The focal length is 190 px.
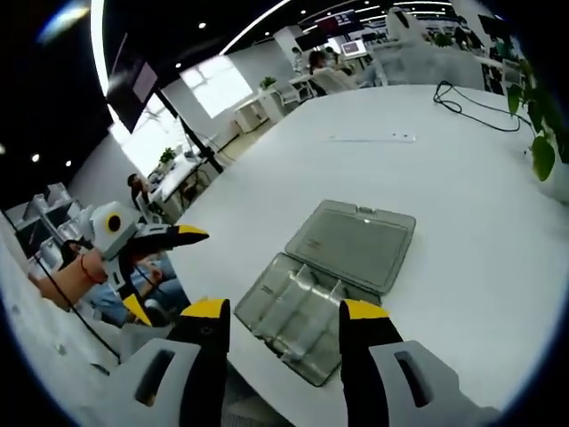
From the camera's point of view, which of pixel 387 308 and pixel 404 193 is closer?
pixel 387 308

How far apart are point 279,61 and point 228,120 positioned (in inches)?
115.13

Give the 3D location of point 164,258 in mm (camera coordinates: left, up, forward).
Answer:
(864, -295, 1132)

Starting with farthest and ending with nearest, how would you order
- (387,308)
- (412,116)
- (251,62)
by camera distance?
1. (251,62)
2. (412,116)
3. (387,308)

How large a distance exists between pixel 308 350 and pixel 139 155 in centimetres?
516.6

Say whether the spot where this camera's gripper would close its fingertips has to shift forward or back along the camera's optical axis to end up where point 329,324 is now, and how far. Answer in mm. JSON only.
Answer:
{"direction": "forward", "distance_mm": 79}

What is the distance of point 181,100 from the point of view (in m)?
3.690

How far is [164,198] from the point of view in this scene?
28.99 inches

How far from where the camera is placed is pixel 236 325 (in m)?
0.266

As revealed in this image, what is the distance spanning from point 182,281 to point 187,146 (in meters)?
0.658

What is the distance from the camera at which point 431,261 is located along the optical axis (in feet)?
0.611

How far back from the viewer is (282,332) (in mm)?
226

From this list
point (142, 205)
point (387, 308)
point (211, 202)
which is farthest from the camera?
point (142, 205)

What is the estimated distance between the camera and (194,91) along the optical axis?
12.432 feet

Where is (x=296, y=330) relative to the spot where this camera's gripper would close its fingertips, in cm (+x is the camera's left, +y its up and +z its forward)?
(-1.1, -8.9, 9.3)

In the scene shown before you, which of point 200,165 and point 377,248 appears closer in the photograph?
point 377,248

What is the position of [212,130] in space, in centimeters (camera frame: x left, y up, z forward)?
(196.4, 234.2, 439.9)

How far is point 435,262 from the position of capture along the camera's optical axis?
182mm

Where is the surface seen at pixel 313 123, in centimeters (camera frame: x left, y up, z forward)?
(-11.6, 38.8, 70.0)

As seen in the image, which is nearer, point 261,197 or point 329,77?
point 261,197

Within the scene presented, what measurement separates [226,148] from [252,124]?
3.095 ft

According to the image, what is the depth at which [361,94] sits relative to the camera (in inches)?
28.71

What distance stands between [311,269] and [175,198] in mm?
2118

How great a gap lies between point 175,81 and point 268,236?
219.09 inches

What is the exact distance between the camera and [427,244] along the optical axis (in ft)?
0.668

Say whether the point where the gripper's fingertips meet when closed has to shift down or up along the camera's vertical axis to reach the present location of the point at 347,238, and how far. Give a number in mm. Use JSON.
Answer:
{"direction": "up", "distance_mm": 32}

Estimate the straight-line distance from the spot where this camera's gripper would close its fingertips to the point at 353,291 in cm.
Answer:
10.6
